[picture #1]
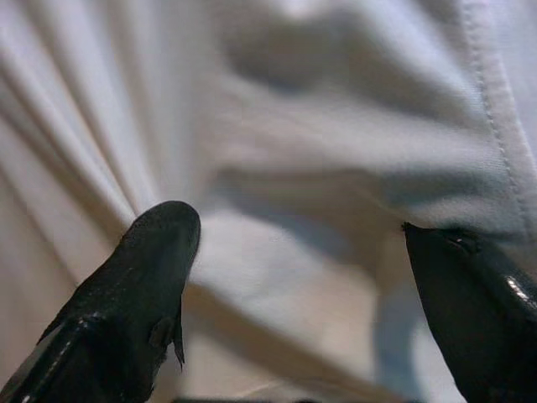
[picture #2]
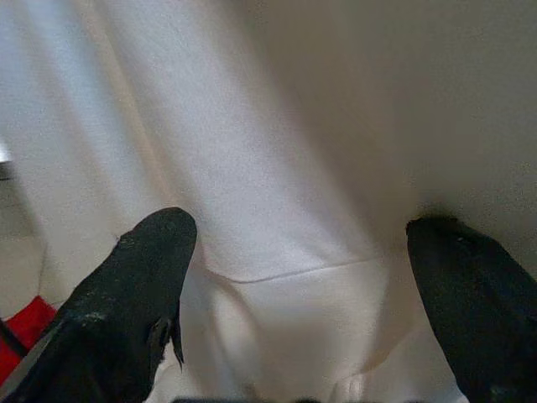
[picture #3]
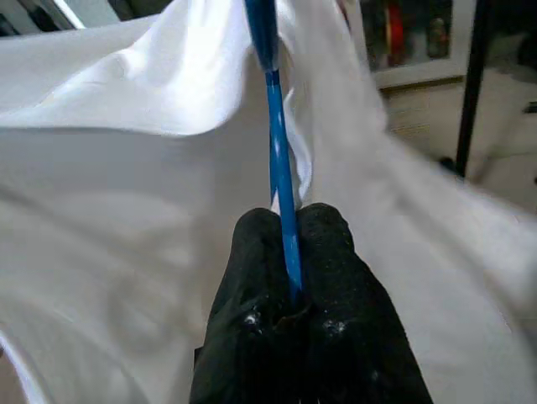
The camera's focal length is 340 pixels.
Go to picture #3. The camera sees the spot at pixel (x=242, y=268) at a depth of seven centimetres.
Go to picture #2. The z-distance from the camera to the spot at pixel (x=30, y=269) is ninety-four centimetres.
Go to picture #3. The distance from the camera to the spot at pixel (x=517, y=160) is eighty-five centimetres.
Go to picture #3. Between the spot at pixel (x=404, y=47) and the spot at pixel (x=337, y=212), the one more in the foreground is the spot at pixel (x=337, y=212).
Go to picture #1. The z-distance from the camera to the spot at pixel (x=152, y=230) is eight centimetres.
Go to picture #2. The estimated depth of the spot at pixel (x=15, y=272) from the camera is ninety-three centimetres.
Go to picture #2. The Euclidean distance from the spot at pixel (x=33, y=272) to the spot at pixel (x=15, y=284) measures five centimetres.
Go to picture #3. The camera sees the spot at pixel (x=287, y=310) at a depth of six centimetres.
